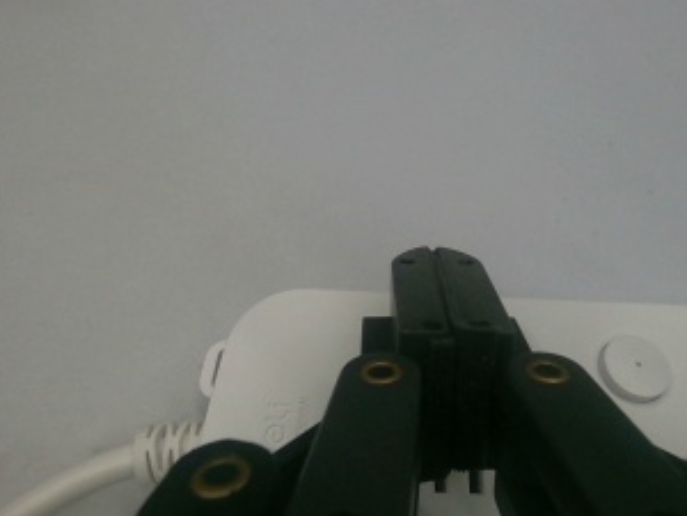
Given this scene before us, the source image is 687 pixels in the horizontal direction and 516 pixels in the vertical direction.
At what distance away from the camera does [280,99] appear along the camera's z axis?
210 millimetres

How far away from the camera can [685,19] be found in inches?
9.67

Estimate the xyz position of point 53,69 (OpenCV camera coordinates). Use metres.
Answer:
(-0.124, -0.081, 0.223)

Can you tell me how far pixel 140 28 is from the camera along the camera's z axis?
24.2 cm

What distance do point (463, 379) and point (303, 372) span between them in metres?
0.046

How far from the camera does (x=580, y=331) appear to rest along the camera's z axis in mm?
112

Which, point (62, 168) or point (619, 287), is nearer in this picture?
point (619, 287)

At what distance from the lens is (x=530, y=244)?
0.540ft

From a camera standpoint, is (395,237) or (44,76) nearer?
(395,237)

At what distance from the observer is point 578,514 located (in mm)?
49

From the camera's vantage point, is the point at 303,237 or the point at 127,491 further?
the point at 303,237

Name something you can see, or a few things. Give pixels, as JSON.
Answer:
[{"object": "cord", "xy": [65, 491]}]

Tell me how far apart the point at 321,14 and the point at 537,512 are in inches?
9.62

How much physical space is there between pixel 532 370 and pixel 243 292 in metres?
0.104

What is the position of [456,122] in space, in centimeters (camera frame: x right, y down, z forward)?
(4.7, -5.5, 20.1)

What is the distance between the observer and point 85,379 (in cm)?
14.1

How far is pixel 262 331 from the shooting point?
0.117 m
